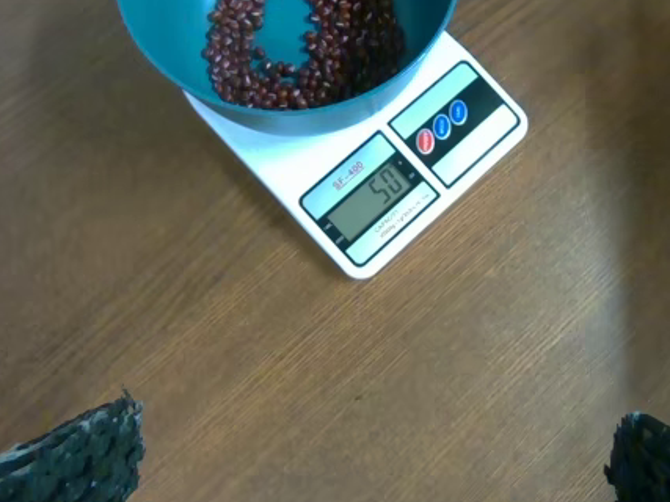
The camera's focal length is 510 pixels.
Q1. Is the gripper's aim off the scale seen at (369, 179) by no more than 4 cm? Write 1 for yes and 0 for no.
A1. 1

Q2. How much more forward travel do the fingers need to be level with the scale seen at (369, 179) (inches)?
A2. approx. 9.0 in

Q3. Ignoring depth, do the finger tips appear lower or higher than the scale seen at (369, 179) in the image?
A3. lower

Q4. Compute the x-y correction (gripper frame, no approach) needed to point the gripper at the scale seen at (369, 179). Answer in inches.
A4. left: 0.4 in, then down: 0.9 in

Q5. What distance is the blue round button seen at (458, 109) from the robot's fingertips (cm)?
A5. approx. 26.5 cm

